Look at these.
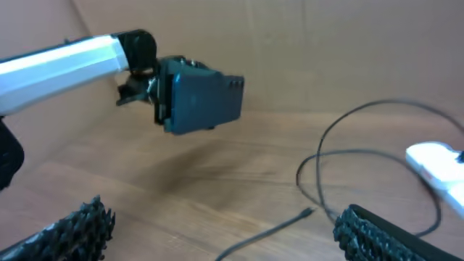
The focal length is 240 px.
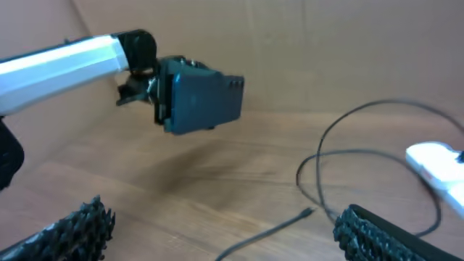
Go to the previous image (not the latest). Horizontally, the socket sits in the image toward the right.
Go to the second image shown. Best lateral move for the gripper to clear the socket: left.
